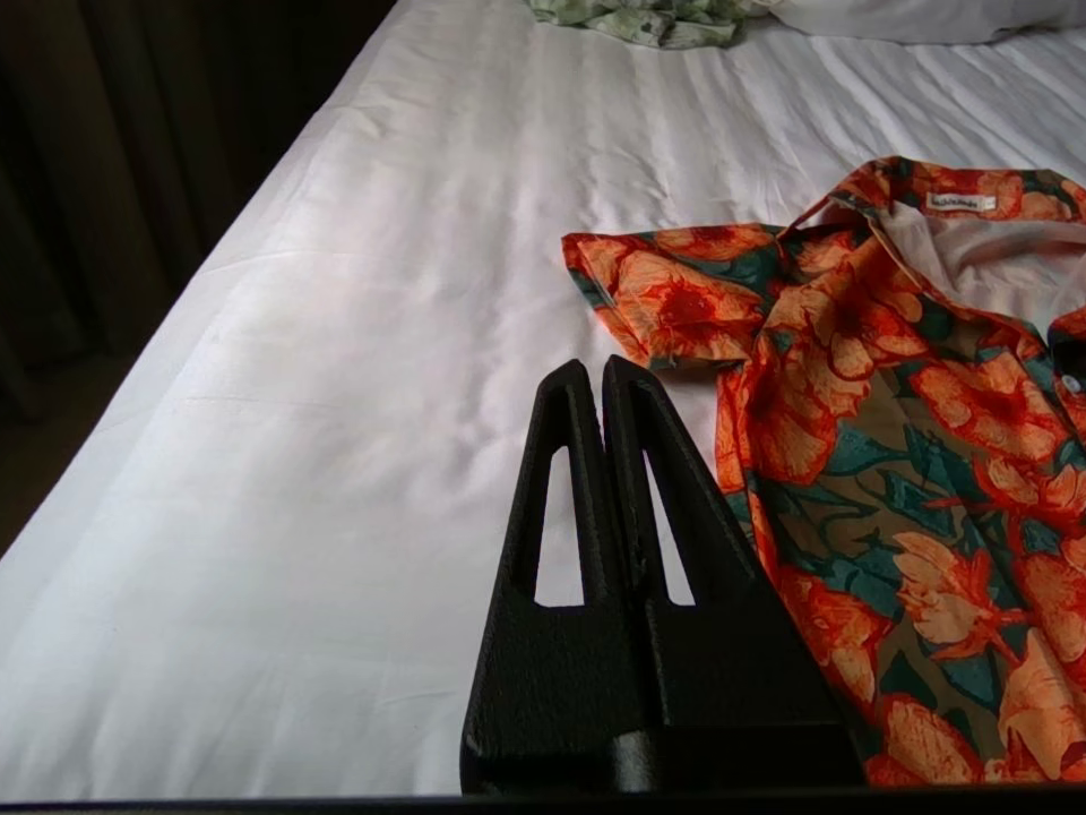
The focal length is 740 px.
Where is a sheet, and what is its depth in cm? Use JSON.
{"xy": [216, 641], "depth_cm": 27.1}
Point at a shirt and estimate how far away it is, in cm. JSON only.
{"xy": [980, 349], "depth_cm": 50.1}
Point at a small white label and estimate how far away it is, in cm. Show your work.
Position in the image: (945, 202)
Opposite edges: (928, 201), (996, 203)
Apparent span = √((996 - 928)² + (203 - 201)²) = 68 px
Real span ≈ 5.9 cm
Depth = focal length × real span / apparent span = 740 × 5.9 / 68 = 64.2 cm
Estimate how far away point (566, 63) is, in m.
0.91
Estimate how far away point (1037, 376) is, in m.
0.46
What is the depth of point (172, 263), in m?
1.58
